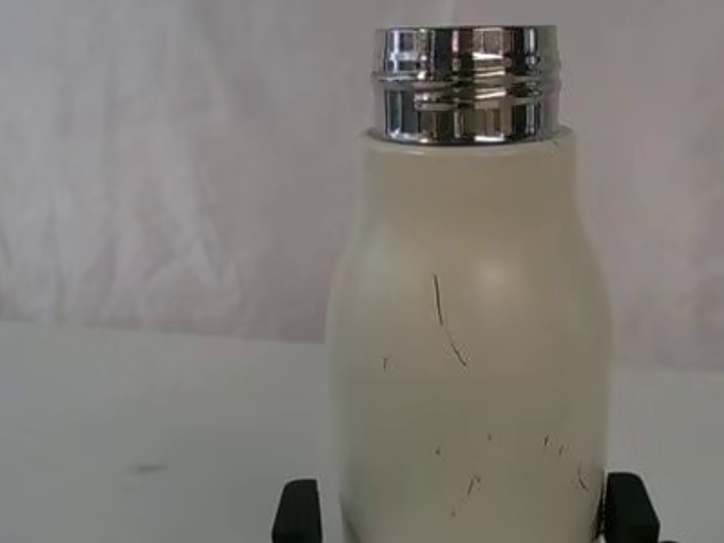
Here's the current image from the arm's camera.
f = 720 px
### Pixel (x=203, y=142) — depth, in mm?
577

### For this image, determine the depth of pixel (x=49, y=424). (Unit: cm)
45.0

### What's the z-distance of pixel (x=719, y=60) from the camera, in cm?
45.7

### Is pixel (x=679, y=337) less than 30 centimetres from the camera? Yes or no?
No.

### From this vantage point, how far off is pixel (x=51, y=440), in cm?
43.2

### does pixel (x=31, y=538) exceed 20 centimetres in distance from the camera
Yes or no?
Yes.

